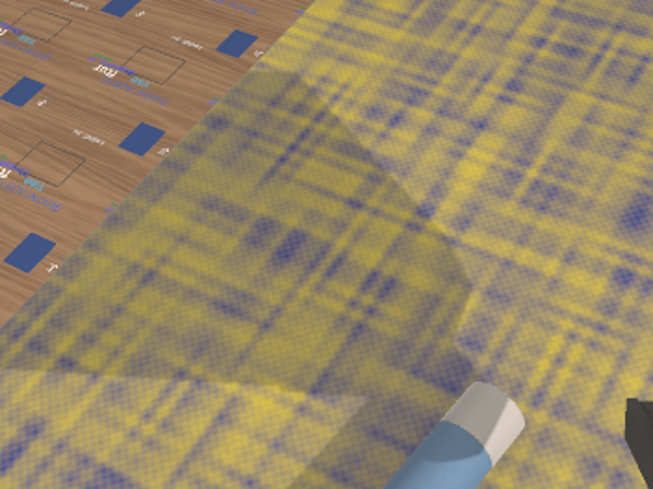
Q1. Guess how far pixel <115, 417> is from the lens. In centimeters, please. Return JSON.
A1. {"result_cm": 18.5}

Q2. Which is at less depth: pixel <177, 343> or pixel <282, 6>? Return JSON.
A2. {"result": "pixel <177, 343>"}

Q3. I need the actual distance from pixel <384, 54> to pixel <282, 6>, not the on-screen one. In centimeters, please. Return JSON.
A3. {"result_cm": 109.6}

Q4. Say the depth of pixel <568, 467>. In centimeters, please. Return JSON.
A4. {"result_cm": 16.9}

Q5. What's the camera's distance to pixel <384, 54>? In centimeters, please. Return JSON.
A5. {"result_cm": 23.6}

